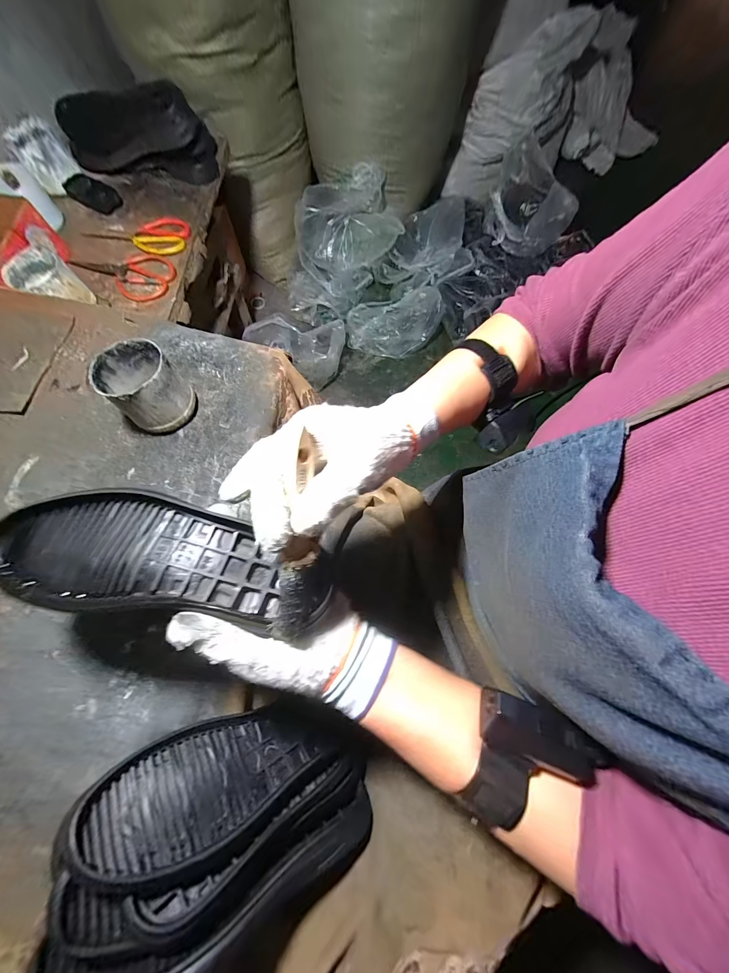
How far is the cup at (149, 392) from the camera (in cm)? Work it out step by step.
Edge pixels: (106, 348), (184, 426)
Real size ≈ 14.7 cm
Apparent size = √((184 - 106)² + (426 - 348)²) = 110 px
Focal length ≈ 320 px
Depth = focal length · real size / apparent size = 320 · 14.7 / 110 = 42.8 cm
